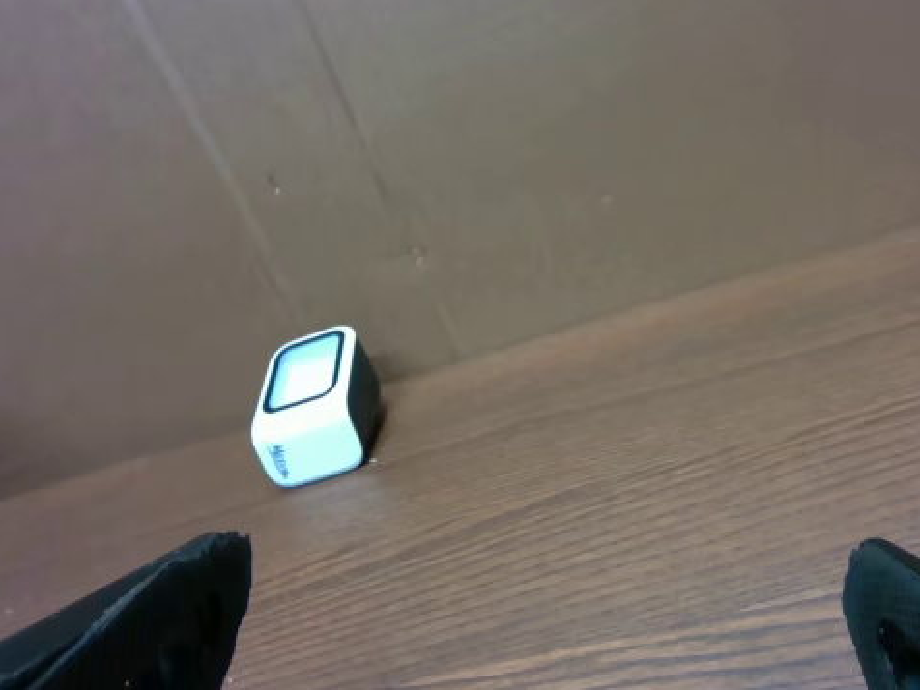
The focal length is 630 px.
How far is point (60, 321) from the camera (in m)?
0.658
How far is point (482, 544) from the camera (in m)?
0.389
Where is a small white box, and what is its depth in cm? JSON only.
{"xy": [319, 401], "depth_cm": 51.7}
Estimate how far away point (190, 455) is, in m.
0.677
